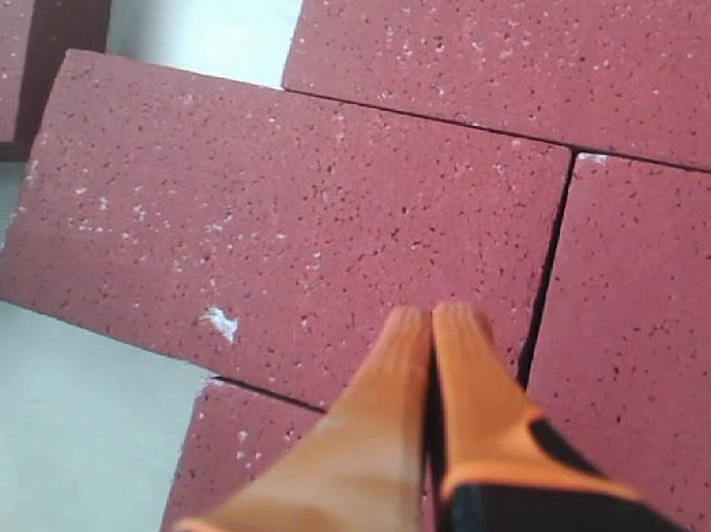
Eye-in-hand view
**In gripper coordinates, how is the brick at (707, 362) offset from the fingertips? I need it in centimetres. A rough figure will do.**
9 right, then 7 down, then 9 forward

